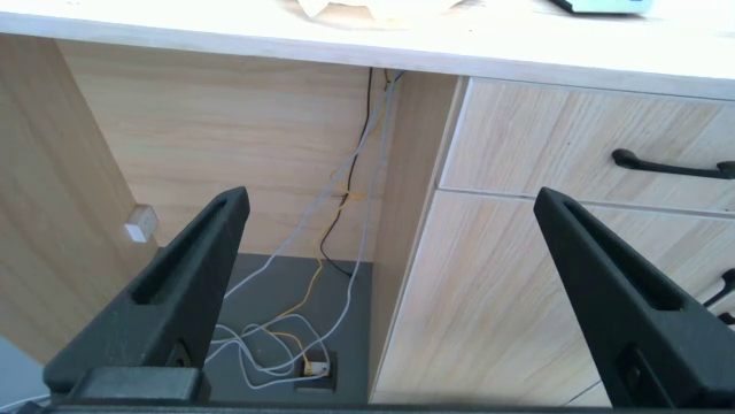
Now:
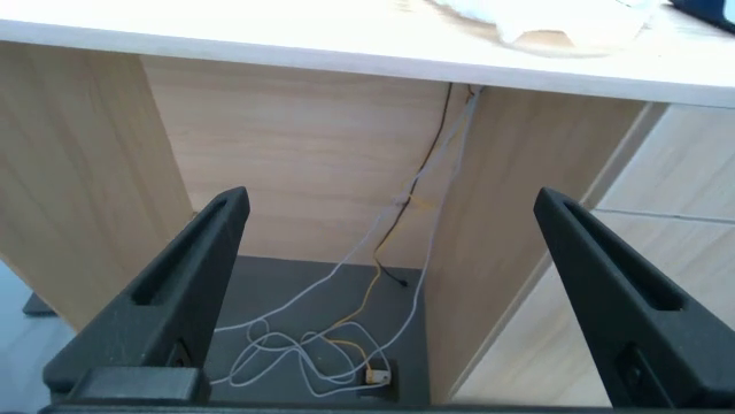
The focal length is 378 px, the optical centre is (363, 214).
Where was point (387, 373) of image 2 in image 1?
[326, 364]
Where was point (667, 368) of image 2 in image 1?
on the gripper
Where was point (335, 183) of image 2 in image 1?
[272, 174]
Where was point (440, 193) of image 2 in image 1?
[377, 184]
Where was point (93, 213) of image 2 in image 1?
[0, 200]
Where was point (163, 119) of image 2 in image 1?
[93, 109]
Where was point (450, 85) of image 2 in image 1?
[369, 74]
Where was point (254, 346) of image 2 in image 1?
hidden
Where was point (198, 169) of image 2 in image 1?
[135, 161]
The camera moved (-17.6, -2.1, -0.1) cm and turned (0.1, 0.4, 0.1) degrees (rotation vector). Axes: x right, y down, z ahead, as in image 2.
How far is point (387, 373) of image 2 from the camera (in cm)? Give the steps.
In image 1: (326, 364)
Lens distortion: small
Corrected for the turn = (326, 364) rotated by (-0.1, -0.4, -0.1) degrees = (324, 365)
Disparity in x = 324 - 387 = -63 px
Pixels from centre = 324 - 363 = -39 px
Depth = (focal length * move right - pixels from centre * move ahead) / disparity = (378 * (-17.6) - (-39) * (-0.1)) / (-63) = (-6652.8 - 3.9) / (-63) = -6656.7 / (-63) = 105.7 cm
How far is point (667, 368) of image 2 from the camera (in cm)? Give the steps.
In image 1: it moves with the camera, so can't triangulate
Estimated depth ≈ 7.3 cm
